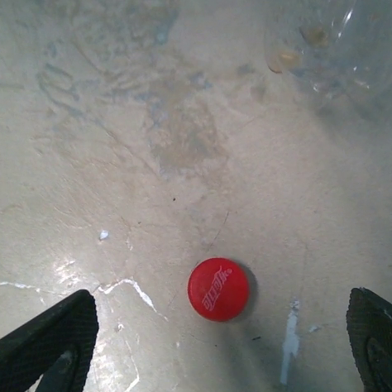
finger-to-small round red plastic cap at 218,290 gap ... 5.9 cm
